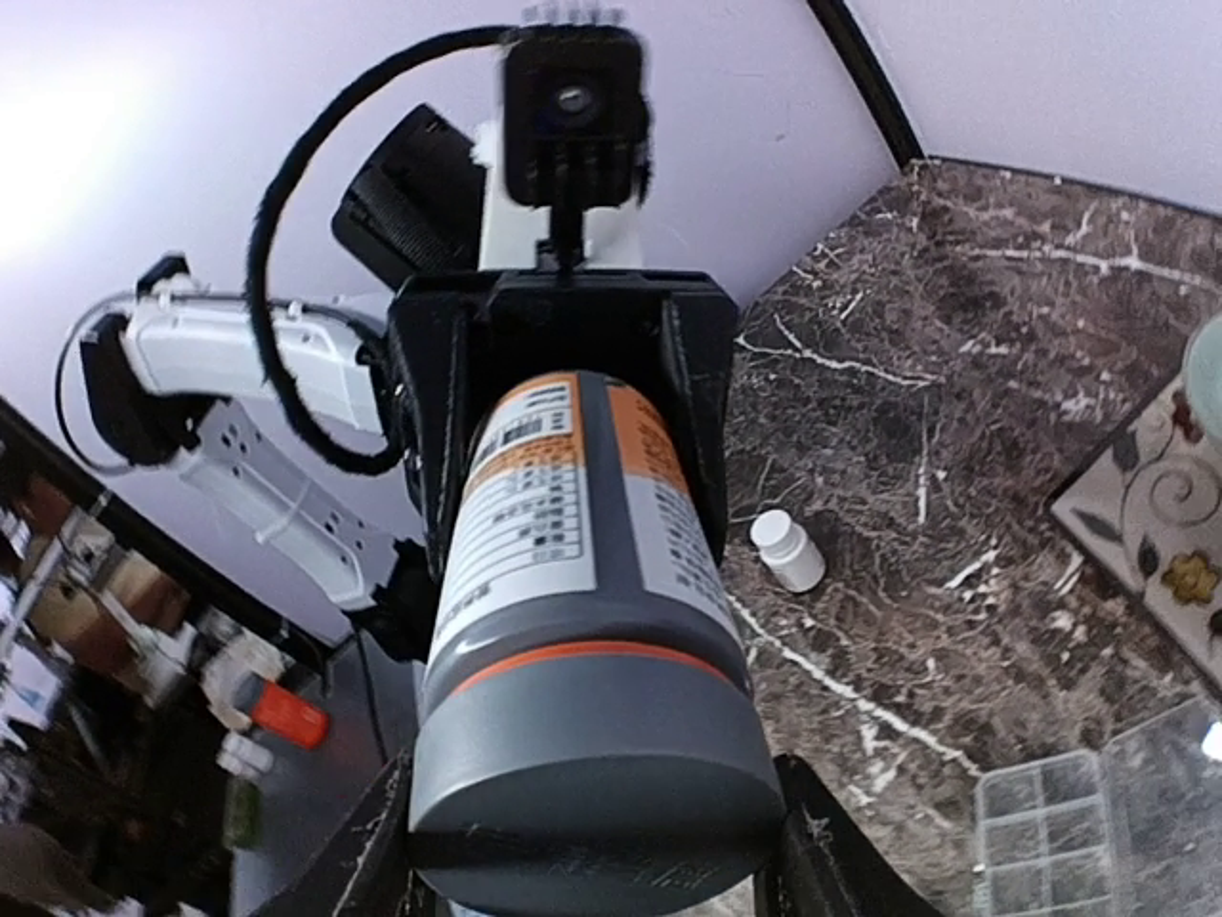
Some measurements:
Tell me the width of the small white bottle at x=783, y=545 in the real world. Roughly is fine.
about 3 centimetres
